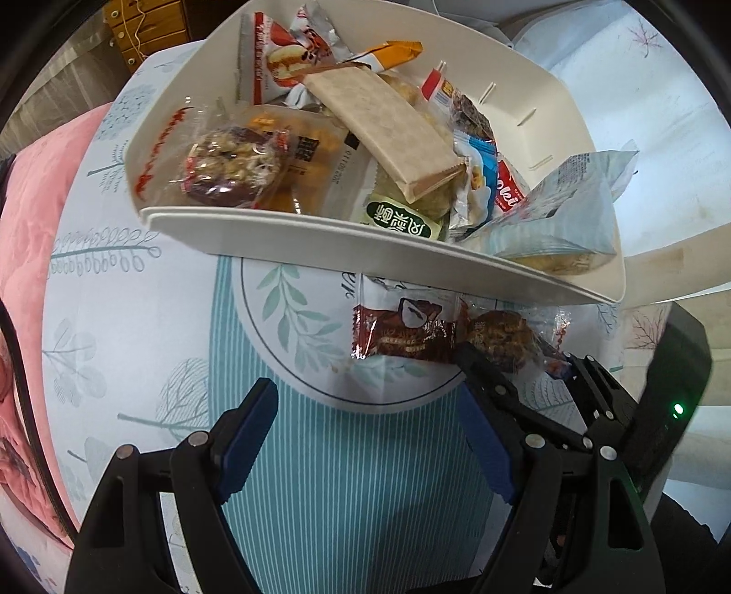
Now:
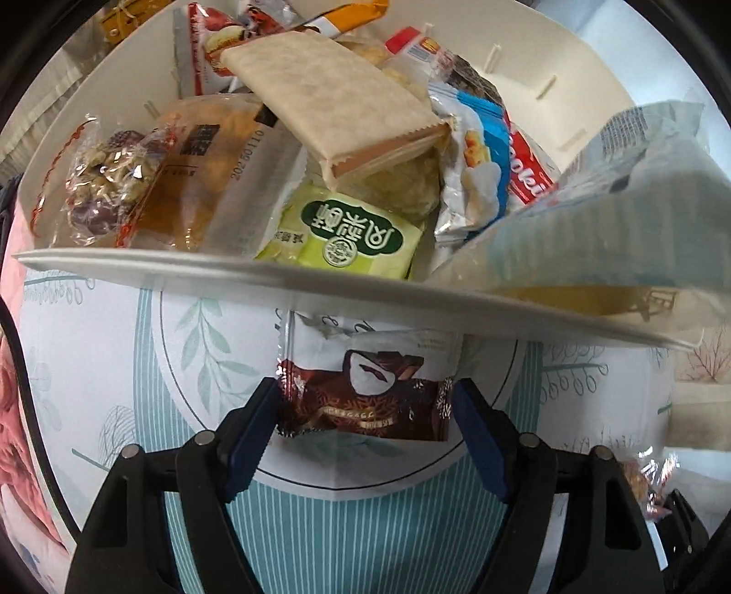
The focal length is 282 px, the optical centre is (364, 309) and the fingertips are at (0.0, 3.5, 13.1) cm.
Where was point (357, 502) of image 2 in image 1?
[397, 415]
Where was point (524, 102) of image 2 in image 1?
[507, 128]
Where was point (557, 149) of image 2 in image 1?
[529, 168]
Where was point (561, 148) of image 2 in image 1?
[532, 168]
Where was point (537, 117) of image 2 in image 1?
[516, 141]
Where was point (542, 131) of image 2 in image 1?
[518, 152]
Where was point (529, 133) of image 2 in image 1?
[509, 159]
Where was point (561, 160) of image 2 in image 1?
[530, 178]
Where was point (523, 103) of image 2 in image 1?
[506, 129]
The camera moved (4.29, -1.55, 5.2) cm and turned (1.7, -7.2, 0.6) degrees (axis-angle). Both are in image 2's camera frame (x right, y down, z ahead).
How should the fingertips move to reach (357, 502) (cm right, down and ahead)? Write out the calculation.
Same point in image 1: (397, 415)
Lens distortion: significant, but it mostly cancels in the depth
Corrected for the turn = (397, 415) rotated by (-1.7, 7.2, -0.6) degrees = (435, 427)
Disparity in x = 435 − 357 = 78 px
Pixels from centre = 435 − 364 = 71 px
Depth = (focal length × move right − pixels from centre × move ahead) / disparity = (282 × 4.29 − 71 × 5.2) / 78 = (1209.78 − 369.2) / 78 = 840.58 / 78 = 10.8 cm
Right of the camera ≈ -0.3 cm
Down from the camera ≈ 8.9 cm
Offset = (right, down, depth) − fingertips = (-0.3, 8.9, 10.8) − (0.0, 3.5, 13.1) = (-0.3, 5.4, -2.3) cm
Between the fingers? no
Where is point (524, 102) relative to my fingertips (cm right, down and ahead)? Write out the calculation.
Same point in image 1: (507, 128)
Lens distortion: too large to triangulate
Depth ≈ 14.6 cm
Right of the camera ≈ 12.3 cm
Down from the camera ≈ -16.0 cm
Offset = (right, down, depth) − fingertips = (12.3, -16.0, 14.6) − (0.0, 3.5, 13.1) = (12.3, -19.5, 1.5) cm
Between the fingers? no
